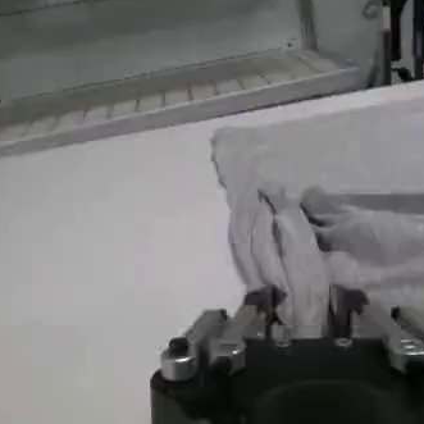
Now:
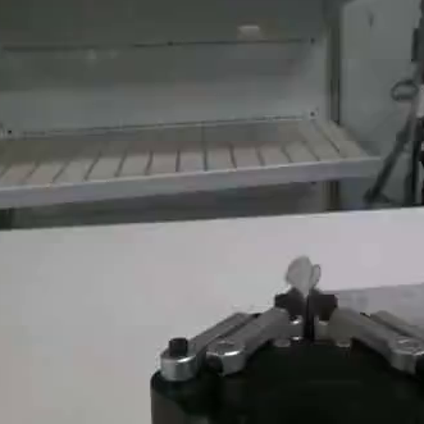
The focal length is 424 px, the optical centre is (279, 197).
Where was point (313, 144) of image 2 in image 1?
[290, 67]
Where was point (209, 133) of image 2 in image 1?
[191, 75]
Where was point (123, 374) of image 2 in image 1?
[137, 217]
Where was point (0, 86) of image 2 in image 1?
out of view
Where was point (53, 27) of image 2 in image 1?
out of view
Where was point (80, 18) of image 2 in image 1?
out of view
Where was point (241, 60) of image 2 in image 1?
out of view
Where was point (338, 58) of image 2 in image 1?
out of view
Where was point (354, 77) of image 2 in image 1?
out of view
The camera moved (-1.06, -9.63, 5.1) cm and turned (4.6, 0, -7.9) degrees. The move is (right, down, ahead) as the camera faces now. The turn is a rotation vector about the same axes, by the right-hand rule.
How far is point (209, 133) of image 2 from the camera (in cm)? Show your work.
Match in image 1: (191, 75)
Lens distortion: small
Without the rotation = (191, 75) rotated by (-4.6, 0, 7.9) degrees = (208, 100)
Shift in y = 100 − 133 = -33 px
Pixels from centre = 100 − 197 = -97 px
Depth = (focal length × move down − pixels from centre × move ahead) / shift = (424 × (-9.63) − (-97) × 5.1) / (-33) = (-4083.12 − (-494.7)) / (-33) = -3588.42 / (-33) = 108.7 cm
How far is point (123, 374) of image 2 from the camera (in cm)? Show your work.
Match in image 1: (137, 217)
Lens distortion: small
Without the rotation = (137, 217) rotated by (-4.6, 0, 7.9) degrees = (133, 231)
Shift in y = 231 − 374 = -143 px
Pixels from centre = 231 − 197 = 34 px
Depth = (focal length × move down − pixels from centre × move ahead) / shift = (424 × (-9.63) − 34 × 5.1) / (-143) = (-4083.12 − 173.4) / (-143) = -4256.52 / (-143) = 29.8 cm
